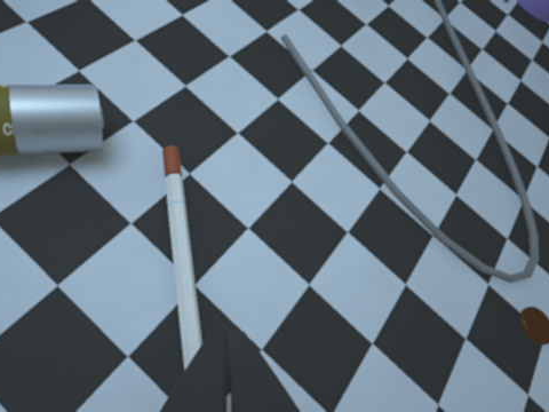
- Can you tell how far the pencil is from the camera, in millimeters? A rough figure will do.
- 154mm, roughly.
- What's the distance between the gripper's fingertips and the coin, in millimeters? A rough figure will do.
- I estimate 172mm.
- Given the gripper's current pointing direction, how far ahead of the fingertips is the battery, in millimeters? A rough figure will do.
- It's 34mm.
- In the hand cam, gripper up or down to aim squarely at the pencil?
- The answer is up.
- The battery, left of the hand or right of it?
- Left, as far as I can tell.
